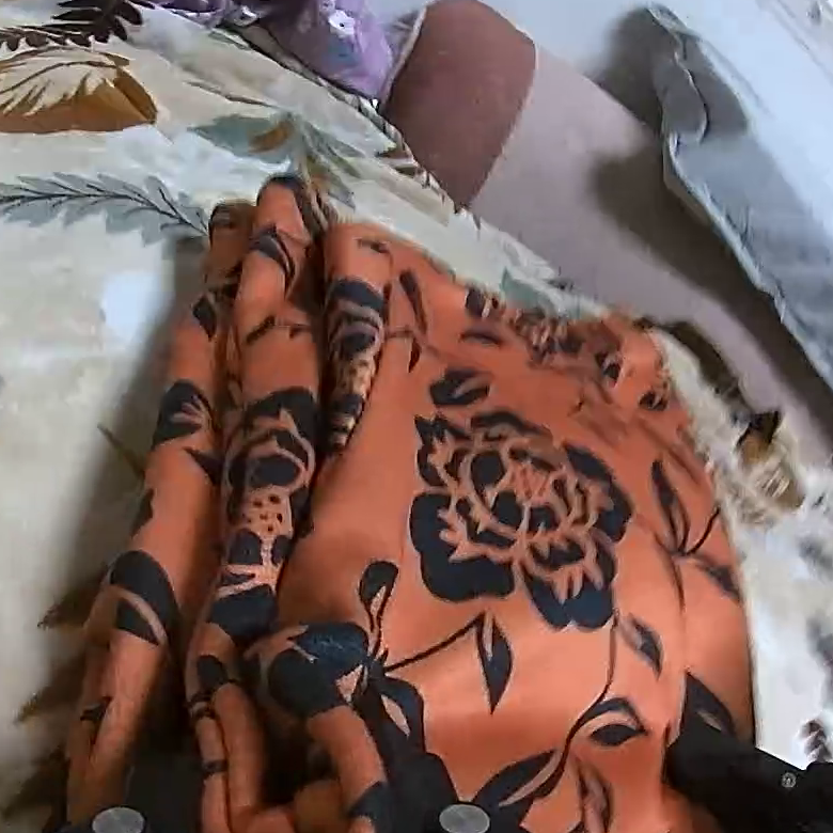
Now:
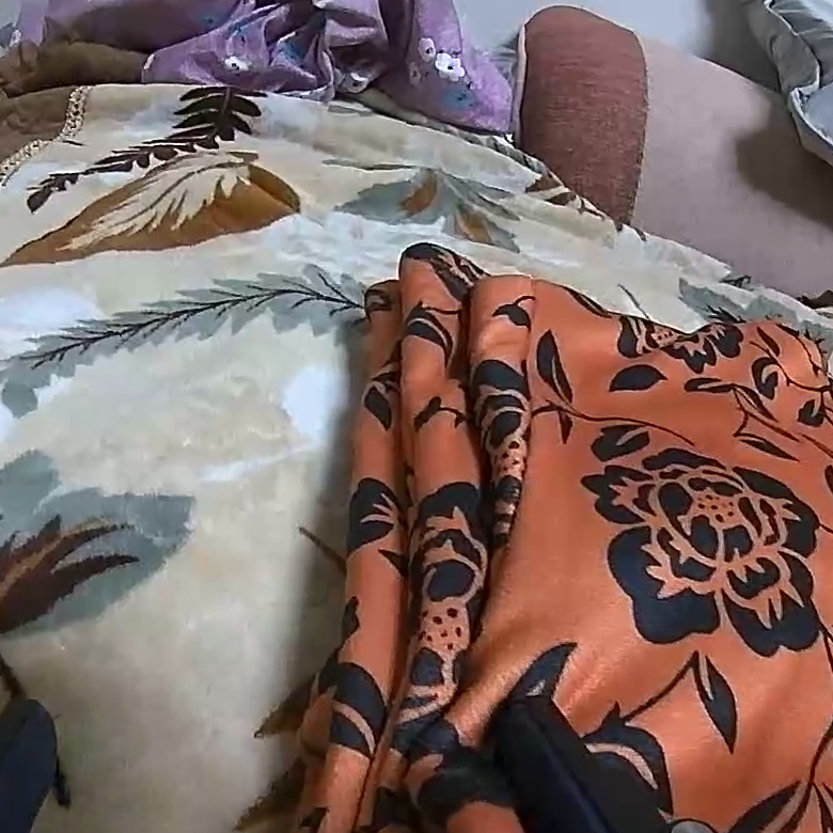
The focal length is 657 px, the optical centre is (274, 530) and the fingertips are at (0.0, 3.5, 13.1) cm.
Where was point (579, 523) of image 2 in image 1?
[398, 464]
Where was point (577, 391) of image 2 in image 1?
[431, 327]
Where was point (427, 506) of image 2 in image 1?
[255, 409]
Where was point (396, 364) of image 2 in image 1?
[235, 279]
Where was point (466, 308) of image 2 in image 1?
[317, 240]
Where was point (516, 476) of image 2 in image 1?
[360, 394]
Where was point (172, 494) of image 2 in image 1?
out of view
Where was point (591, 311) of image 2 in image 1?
[437, 270]
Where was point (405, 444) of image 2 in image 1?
[229, 355]
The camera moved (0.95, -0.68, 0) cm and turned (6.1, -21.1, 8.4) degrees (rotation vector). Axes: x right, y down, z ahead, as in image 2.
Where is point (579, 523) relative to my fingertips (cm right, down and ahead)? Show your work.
Same point in image 1: (398, 464)
Lens distortion: too large to triangulate
Depth by eye ≈ 13.6 cm
Right of the camera ≈ 6.8 cm
Down from the camera ≈ -0.1 cm
From the fingertips = (right, down, depth) − fingertips = (6.8, -0.1, 13.6) − (0.0, 3.5, 13.1) = (6.8, -3.6, 0.5) cm
Between the fingers? no
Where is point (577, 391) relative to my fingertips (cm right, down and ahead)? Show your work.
Same point in image 1: (431, 327)
Lens distortion: too large to triangulate
Depth by eye ≈ 19.7 cm
Right of the camera ≈ 10.0 cm
Down from the camera ≈ -4.6 cm
From the fingertips = (right, down, depth) − fingertips = (10.0, -4.6, 19.7) − (0.0, 3.5, 13.1) = (10.0, -8.1, 6.6) cm
Between the fingers? no
